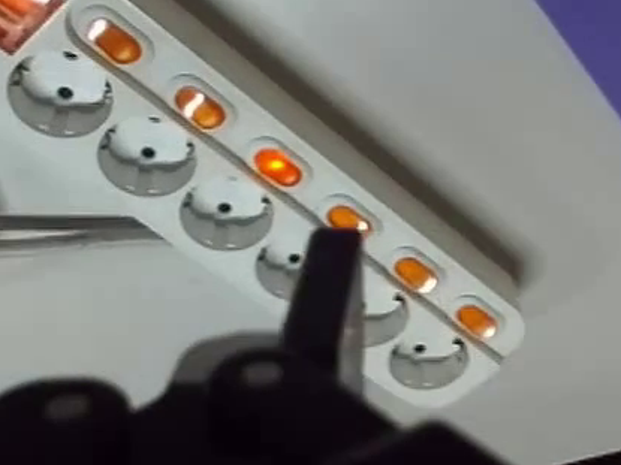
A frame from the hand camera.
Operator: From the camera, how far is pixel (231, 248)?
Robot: 48.5 cm
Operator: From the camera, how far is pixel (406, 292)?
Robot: 50.6 cm
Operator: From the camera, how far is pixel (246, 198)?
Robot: 48.5 cm
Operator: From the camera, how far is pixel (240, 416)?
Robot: 11.3 cm
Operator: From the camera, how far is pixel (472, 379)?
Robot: 53.5 cm
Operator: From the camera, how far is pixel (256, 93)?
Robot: 45.1 cm
